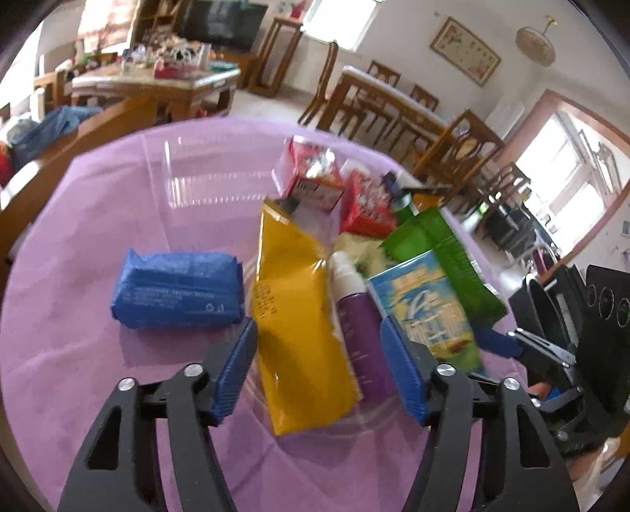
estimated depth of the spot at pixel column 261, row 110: 214 centimetres.
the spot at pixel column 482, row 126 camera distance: 119 centimetres.
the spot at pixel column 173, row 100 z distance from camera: 108 centimetres.
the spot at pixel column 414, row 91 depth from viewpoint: 248 centimetres.
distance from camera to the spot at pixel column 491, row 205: 217 centimetres.
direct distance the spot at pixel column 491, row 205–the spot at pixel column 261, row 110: 273 centimetres.
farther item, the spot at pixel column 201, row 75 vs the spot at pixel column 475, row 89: The spot at pixel column 475, row 89.
